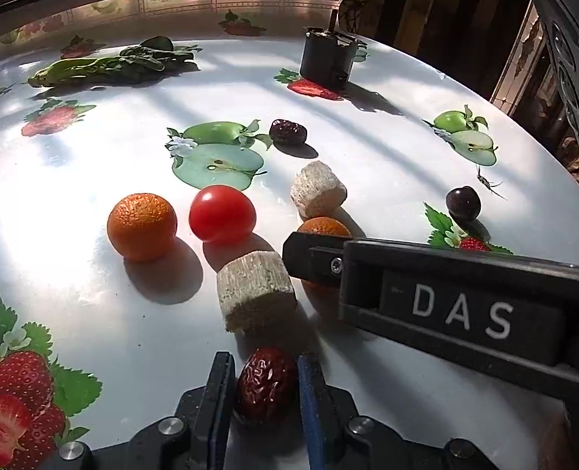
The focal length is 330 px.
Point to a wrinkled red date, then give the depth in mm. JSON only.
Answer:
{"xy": [266, 392], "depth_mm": 105}

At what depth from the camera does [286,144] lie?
24.0cm

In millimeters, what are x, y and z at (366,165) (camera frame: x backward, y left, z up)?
(-241, -57, 53)

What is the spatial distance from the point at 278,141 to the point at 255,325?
0.15 m

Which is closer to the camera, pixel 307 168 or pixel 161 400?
pixel 161 400

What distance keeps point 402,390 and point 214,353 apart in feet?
0.27

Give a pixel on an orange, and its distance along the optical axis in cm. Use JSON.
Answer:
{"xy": [141, 226], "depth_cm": 13.6}

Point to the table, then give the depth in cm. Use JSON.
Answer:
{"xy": [51, 235], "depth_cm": 14.9}

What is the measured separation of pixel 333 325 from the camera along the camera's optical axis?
0.14 metres

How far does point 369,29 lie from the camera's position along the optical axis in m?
1.24

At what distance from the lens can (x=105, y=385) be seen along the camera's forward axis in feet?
0.35

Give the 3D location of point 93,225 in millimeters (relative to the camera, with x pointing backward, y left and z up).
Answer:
(-159, 106, 8)

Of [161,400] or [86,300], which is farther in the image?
[86,300]

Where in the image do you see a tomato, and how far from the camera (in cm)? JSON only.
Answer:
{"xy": [222, 214], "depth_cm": 15.0}

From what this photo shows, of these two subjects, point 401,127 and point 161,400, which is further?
point 401,127

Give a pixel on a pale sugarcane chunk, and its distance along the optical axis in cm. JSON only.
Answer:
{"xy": [255, 291], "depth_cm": 11.8}

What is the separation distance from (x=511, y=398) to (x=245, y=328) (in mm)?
142

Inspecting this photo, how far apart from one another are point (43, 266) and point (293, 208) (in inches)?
5.58

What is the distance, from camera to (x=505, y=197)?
26.1 cm

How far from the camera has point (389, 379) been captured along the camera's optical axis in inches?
5.13

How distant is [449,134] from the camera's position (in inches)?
12.74

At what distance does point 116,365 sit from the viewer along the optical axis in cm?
11.3
